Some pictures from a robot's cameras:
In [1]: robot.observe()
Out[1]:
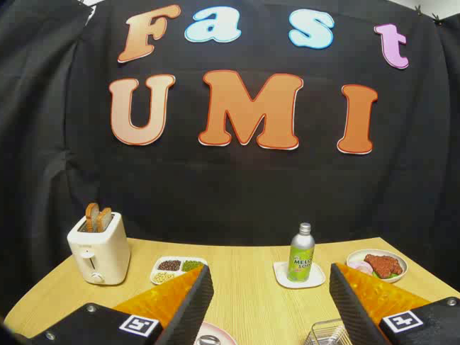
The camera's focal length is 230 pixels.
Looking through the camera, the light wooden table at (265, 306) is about 0.450 meters away.
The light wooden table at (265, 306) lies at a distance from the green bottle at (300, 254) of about 0.171 meters.
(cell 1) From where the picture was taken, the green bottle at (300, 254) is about 0.507 meters away.
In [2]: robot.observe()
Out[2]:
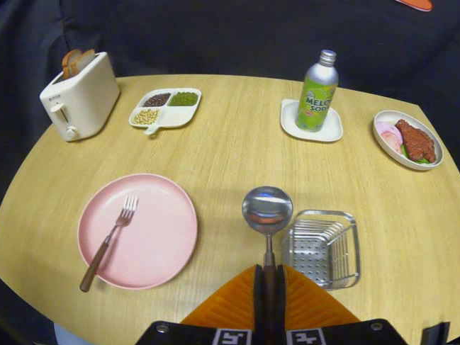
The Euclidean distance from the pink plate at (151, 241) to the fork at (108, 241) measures 0.069 meters.
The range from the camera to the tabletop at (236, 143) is 0.447 meters.
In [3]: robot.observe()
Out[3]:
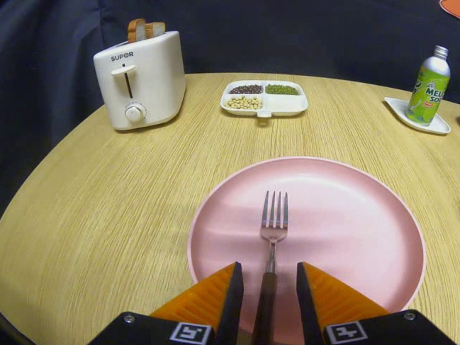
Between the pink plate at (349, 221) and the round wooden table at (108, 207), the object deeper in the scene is the round wooden table.
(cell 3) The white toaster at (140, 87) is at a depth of 0.312 meters.
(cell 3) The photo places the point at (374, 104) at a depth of 0.415 meters.
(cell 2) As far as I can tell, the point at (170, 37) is 0.629 meters from the camera.
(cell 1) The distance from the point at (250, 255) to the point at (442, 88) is 1.114 meters.
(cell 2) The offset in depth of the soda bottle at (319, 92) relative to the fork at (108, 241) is 0.067 meters.
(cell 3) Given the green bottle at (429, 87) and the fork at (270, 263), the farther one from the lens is the green bottle.
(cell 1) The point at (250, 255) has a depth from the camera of 0.701 meters.
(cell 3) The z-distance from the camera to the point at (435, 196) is 0.208 meters.
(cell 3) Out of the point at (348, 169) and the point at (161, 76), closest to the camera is the point at (348, 169).
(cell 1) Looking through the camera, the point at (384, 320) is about 0.054 meters away.
